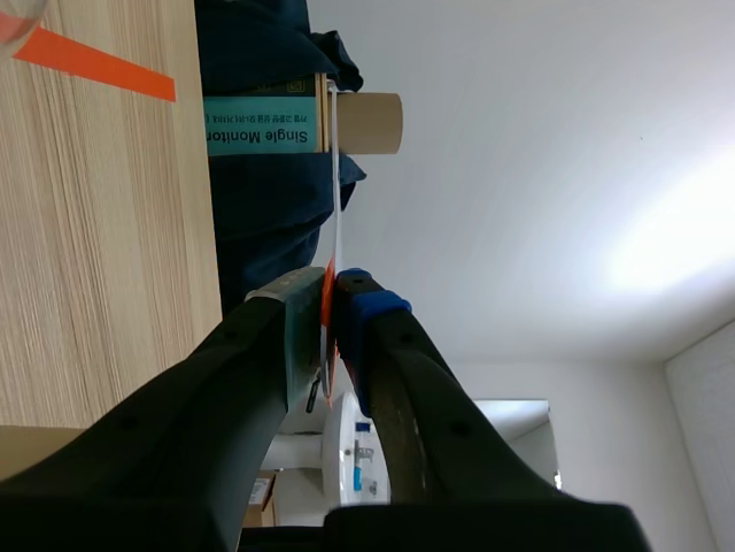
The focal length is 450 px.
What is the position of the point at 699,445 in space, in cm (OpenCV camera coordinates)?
(163.6, 86.5, 222.2)

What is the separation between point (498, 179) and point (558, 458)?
5.754 ft

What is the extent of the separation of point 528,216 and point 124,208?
1325 mm

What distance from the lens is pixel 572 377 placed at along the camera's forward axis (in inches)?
99.73

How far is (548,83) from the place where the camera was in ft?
3.44

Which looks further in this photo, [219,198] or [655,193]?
[655,193]

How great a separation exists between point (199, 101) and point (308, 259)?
0.978 ft

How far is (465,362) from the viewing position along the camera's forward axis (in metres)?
2.59

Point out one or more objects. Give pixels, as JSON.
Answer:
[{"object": "paddle", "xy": [335, 220]}]

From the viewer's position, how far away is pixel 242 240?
0.57m

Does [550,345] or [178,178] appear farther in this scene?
[550,345]

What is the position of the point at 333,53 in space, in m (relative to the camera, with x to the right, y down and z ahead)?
(-0.053, -0.286, 0.581)

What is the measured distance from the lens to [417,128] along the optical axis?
1170 mm

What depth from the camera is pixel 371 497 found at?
7.681ft

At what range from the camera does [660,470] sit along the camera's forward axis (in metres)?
2.30

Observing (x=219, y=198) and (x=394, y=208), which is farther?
(x=394, y=208)

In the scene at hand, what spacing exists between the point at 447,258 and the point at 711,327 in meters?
1.41

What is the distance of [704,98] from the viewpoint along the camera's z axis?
1.06 m
